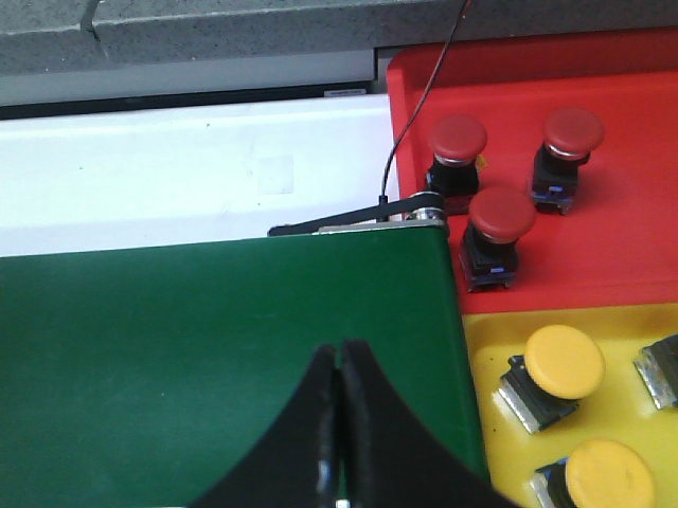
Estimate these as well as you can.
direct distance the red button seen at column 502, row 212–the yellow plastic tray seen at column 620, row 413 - 14.1 cm
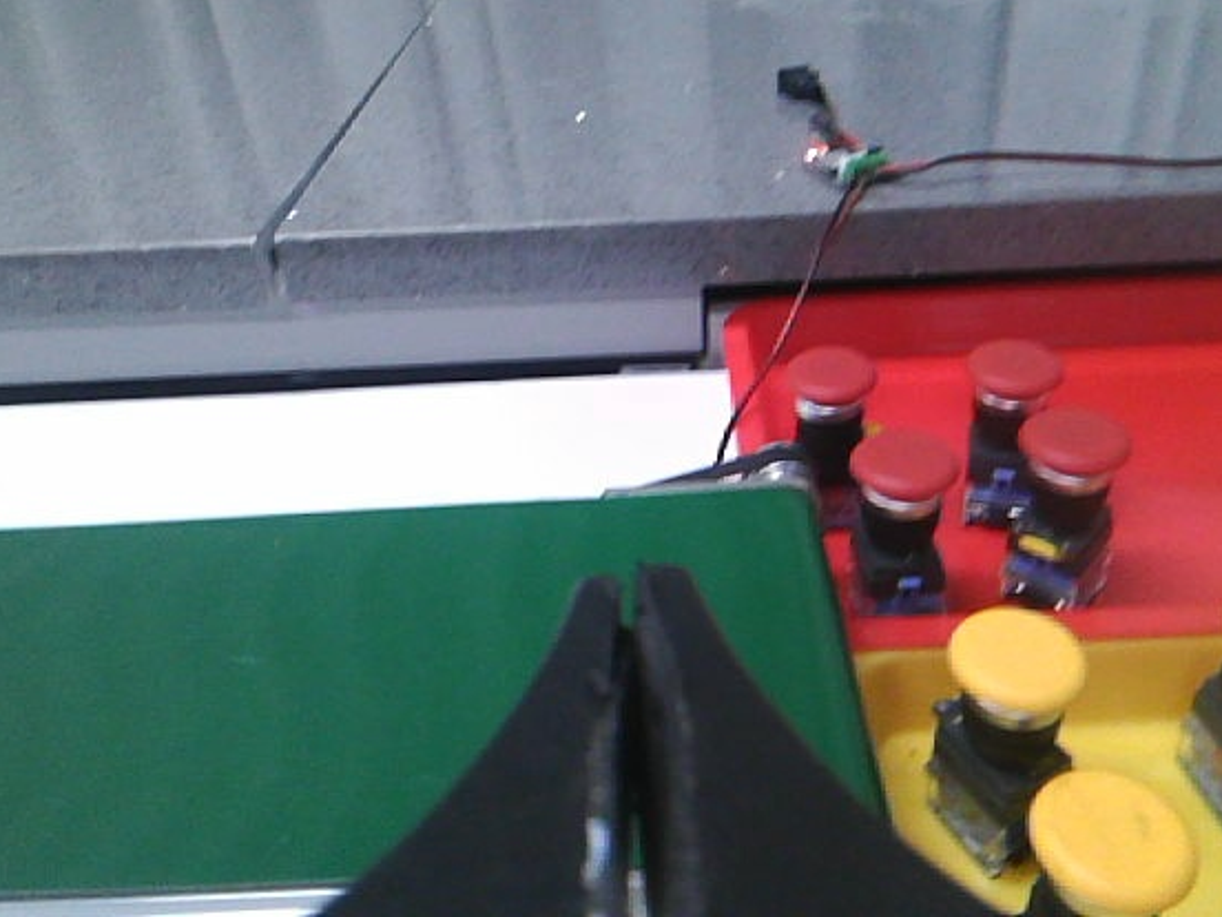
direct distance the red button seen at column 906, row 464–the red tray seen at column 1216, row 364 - 27.6 cm
